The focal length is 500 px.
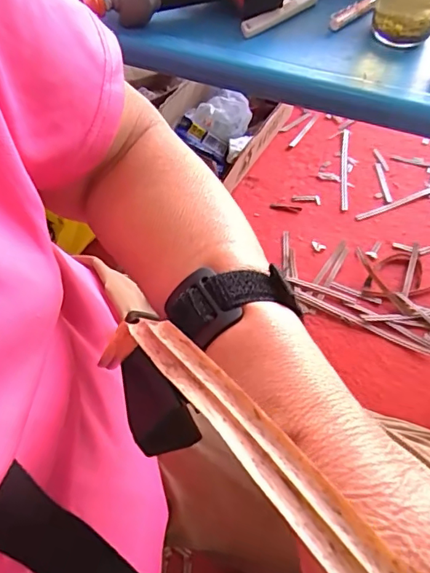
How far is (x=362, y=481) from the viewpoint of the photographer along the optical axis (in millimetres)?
181

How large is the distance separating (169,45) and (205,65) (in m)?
0.05

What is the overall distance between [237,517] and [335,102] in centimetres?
41.1

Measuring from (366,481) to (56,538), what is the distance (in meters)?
0.14

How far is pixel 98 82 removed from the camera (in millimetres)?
248

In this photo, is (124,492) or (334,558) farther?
(124,492)

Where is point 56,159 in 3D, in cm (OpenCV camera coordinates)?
(-8.3, -6.6, 24.7)

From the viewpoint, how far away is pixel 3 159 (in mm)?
197

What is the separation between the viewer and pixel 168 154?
0.29 meters

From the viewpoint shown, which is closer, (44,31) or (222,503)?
(44,31)

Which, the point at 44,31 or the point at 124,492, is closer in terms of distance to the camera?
the point at 44,31

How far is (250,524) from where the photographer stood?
0.35m

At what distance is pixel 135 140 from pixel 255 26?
34.6 centimetres

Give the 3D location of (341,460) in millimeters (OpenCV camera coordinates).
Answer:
(43, 60, 187)

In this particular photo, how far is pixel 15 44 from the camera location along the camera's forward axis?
0.20 metres

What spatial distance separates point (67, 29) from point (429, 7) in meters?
0.53

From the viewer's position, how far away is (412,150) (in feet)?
3.67

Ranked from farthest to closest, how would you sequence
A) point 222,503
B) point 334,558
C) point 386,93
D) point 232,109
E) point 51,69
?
point 232,109 → point 386,93 → point 222,503 → point 51,69 → point 334,558

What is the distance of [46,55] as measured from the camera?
0.702 feet

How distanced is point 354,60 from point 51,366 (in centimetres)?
49.2

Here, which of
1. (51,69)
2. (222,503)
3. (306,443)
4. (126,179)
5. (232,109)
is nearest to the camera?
(306,443)

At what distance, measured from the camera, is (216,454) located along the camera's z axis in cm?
36.1

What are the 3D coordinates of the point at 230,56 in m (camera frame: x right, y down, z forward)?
(0.017, -0.257, 0.535)
